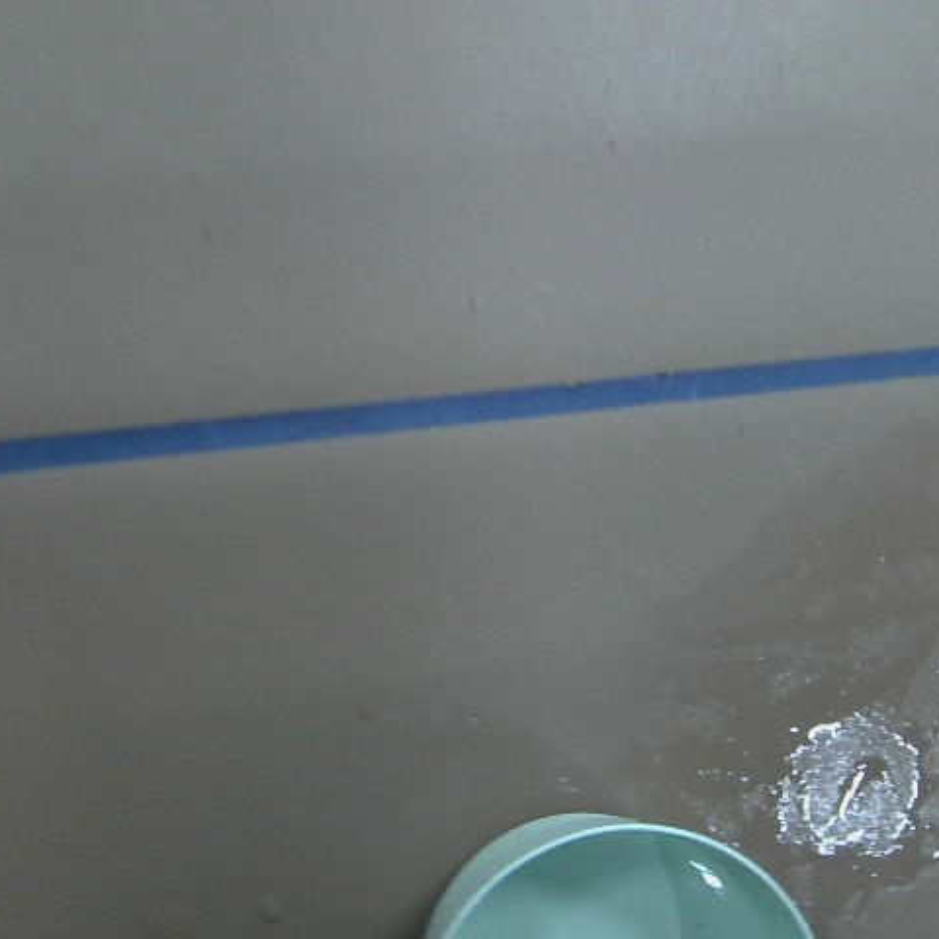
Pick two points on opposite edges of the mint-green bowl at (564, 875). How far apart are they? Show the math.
True size ≈ 8.8 cm
Edge pixels: (456, 876), (769, 876)
Size in pixels = 769 − 456 = 313 px
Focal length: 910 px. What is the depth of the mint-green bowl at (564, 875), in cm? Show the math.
Distance from the camera = focal length × true size ÷ size in pixels = 910 × 8.8 ÷ 313 = 25.6 cm
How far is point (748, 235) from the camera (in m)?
0.301
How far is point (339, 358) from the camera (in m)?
0.280
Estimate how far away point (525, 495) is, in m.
0.287
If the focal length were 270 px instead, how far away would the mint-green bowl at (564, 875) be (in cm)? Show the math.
Distance from the camera = focal length × true size ÷ size in pixels = 270 × 8.8 ÷ 313 = 7.6 cm
